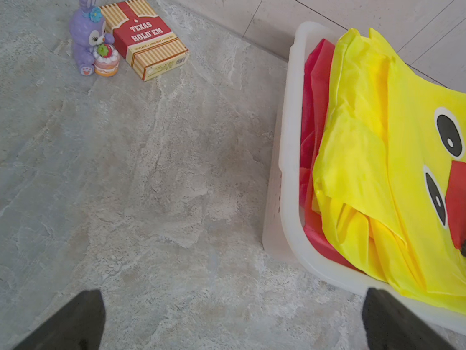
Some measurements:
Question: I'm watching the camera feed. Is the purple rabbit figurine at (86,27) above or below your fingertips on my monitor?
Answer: In the picture, the purple rabbit figurine at (86,27) is above the fingertips.

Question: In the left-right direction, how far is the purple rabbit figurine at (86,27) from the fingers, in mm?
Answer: My estimate is 138 mm left.

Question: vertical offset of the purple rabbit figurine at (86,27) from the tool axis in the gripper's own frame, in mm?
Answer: Shift 55 mm up.

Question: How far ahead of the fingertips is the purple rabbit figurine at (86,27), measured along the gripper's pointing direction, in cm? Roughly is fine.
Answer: Estimated 21 cm.

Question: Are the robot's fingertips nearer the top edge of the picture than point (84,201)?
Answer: No.

